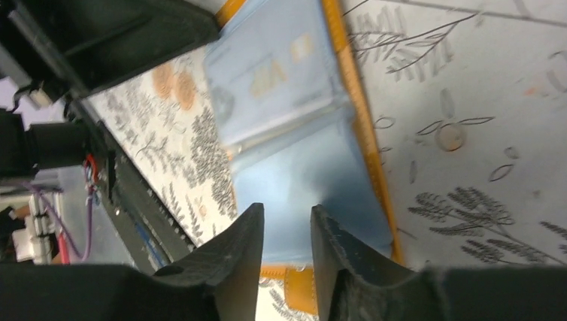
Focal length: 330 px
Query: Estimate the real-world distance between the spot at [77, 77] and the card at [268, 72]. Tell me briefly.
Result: Roughly 10.3 cm in a straight line.
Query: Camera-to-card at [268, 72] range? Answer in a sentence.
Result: The card at [268, 72] sits about 16.2 cm away.
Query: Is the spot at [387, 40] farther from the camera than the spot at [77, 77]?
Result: no
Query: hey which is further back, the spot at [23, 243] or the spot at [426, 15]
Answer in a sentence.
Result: The spot at [23, 243] sits farther back.
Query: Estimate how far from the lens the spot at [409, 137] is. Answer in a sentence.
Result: The spot at [409, 137] sits about 12.0 cm away.
